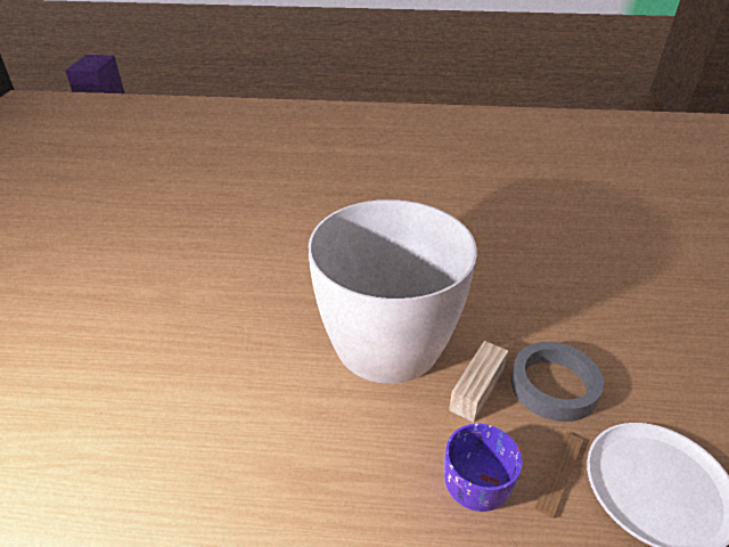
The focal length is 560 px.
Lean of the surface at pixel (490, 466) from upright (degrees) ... 90°
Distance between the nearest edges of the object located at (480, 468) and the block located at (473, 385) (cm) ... 3.5cm
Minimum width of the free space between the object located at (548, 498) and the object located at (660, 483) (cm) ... 1.0cm
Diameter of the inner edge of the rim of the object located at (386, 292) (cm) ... 18.0cm
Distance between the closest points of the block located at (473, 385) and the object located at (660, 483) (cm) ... 11.9cm
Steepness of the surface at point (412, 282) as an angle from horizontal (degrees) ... 76°
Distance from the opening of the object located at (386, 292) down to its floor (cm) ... 15.2cm
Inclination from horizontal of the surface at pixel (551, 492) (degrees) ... 0°
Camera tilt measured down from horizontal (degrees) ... 39°
